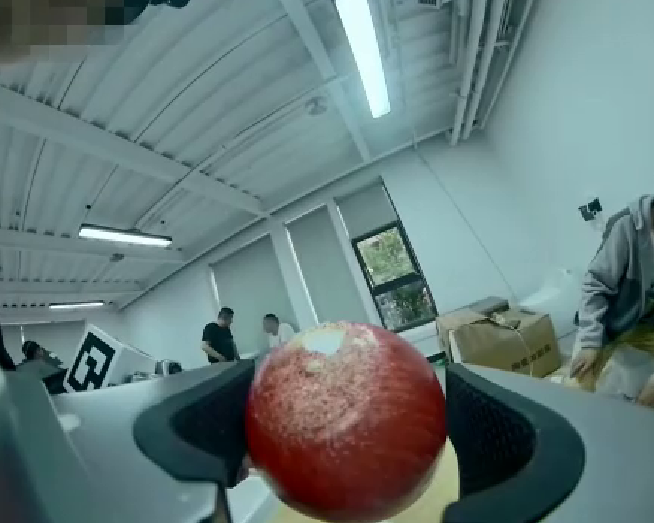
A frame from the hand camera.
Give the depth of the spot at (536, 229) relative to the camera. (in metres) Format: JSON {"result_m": 2.015}
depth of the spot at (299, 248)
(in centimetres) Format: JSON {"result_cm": 350.3}
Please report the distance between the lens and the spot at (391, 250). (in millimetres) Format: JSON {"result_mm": 3043}
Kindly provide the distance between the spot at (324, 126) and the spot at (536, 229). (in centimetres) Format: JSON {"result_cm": 275.9}
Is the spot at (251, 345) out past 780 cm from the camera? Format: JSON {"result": false}
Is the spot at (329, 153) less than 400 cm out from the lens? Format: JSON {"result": true}
